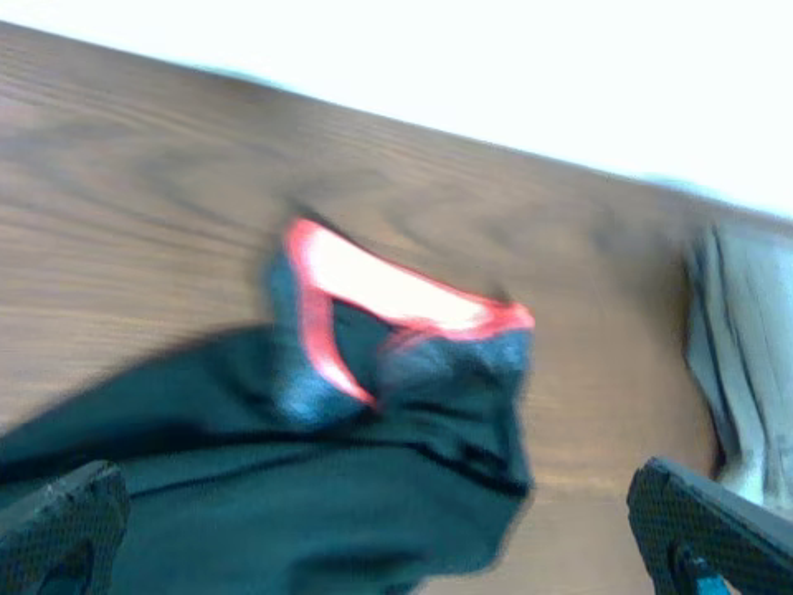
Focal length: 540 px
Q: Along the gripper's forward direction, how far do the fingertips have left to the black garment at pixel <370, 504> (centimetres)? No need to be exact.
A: 22 centimetres.
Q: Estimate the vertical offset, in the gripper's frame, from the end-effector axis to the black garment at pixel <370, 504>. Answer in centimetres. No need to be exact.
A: 25 centimetres down.
